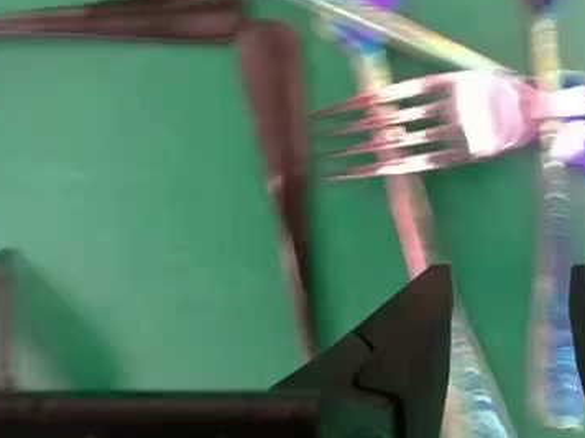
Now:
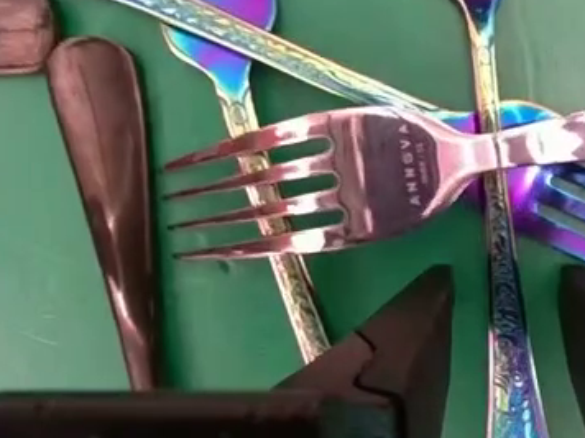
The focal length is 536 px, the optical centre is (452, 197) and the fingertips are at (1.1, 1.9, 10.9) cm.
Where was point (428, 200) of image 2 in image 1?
[507, 138]
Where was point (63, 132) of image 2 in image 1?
[243, 87]
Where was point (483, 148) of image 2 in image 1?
[548, 102]
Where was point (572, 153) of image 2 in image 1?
out of view
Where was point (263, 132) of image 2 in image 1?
[392, 88]
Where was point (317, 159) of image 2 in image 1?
[428, 107]
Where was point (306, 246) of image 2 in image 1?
[418, 167]
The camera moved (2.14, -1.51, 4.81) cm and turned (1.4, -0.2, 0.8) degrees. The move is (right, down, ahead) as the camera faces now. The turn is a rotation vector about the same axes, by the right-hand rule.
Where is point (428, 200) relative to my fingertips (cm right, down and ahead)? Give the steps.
Match in image 1: (507, 138)
Lens distortion: small
With the camera's turn undone = (507, 138) rotated by (-1.4, 0.2, -0.8) degrees = (508, 150)
Shift in x = 508 - 428 = 80 px
Pixels from centre = 508 - 452 = 56 px
Depth = (focal length · move right - pixels from centre · move ahead) / shift = (536 · 2.14 - 56 · 4.81) / 80 = (1147.04 - 269.36) / 80 = 877.68 / 80 = 11.0 cm
Right of the camera = (x - centre x) · depth / focal length = (428 - 452) · 11.0 / 536 = -0.5 cm
Down from the camera = (y - centre y) · depth / focal length = (200 - 197) · 11.0 / 536 = 0.1 cm
Offset = (right, down, depth) - fingertips = (-0.5, 0.1, 11.0) - (1.1, 1.9, 10.9) = (-1.6, -1.8, 0.1) cm
Would the fingertips close on that exact spot? maybe
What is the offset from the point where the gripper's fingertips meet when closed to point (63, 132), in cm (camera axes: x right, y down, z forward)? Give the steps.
Match in image 1: (243, 87)
Lens distortion: small
With the camera's turn undone = (243, 87) rotated by (-1.4, 0.2, -0.8) degrees = (245, 104)
Shift in x = 245 - 63 = 182 px
Pixels from centre = 245 - 452 = -207 px
Depth = (focal length · move right - pixels from centre · move ahead) / shift = (536 · 2.14 - (-207) · 4.81) / 182 = (1147.04 - (-995.67)) / 182 = 2142.71 / 182 = 11.8 cm
Right of the camera ≈ -8.7 cm
Down from the camera ≈ -1.5 cm
Offset = (right, down, depth) - fingertips = (-8.7, -1.5, 11.8) - (1.1, 1.9, 10.9) = (-9.8, -3.4, 0.9) cm
Would the fingertips close on that exact spot? no
